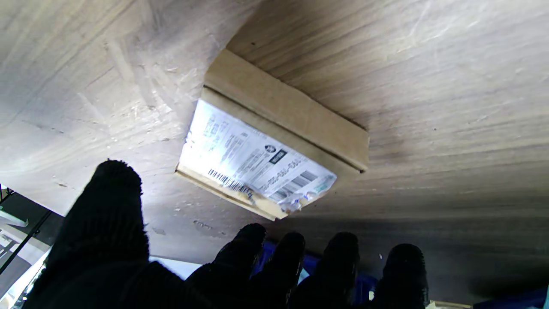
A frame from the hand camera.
Operator: For this image, determine the depth of the label near (253, 160). (Unit: inches)
Robot: 5.7 in
Operator: The label near (253, 160) to the point at (34, 104), how far, in inches?
Robot: 9.9 in
Operator: please estimate depth for the point at (125, 39)
(Unit: inches)
Robot: 5.8 in
Operator: Work out how far the point at (283, 174) is from the camera's viewpoint. (Unit: inches)
Robot: 5.8 in
